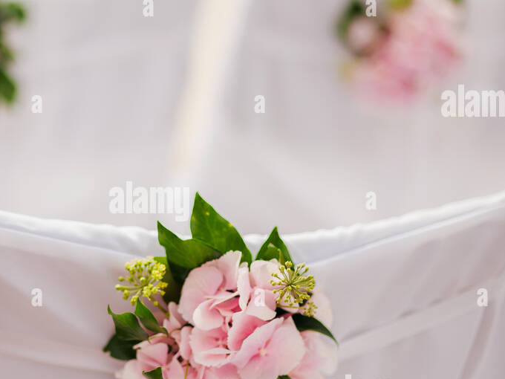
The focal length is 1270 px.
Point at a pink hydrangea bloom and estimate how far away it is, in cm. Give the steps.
Location: (229, 342)
Opposite edges: (116, 375), (329, 313)
Size in the image = sqrt((329 - 116)^2 + (375 - 313)^2) = 222 px
Actual size ≈ 14.8 cm
Distance = focal length * actual size / size in the image = 1270 * 14.8 / 222 = 84.7 cm
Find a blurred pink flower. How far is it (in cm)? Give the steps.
Location: (411, 50)
Opposite edges: (365, 96), (457, 6)
Size in the image = sqrt((457 - 365)^2 + (96 - 6)^2) = 129 px
Actual size ≈ 15.4 cm
Distance = focal length * actual size / size in the image = 1270 * 15.4 / 129 = 151.6 cm
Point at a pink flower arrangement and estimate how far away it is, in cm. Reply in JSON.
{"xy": [217, 337], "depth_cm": 85.2}
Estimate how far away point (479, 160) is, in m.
1.603
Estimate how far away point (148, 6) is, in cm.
148.8
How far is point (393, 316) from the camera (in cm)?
92.0
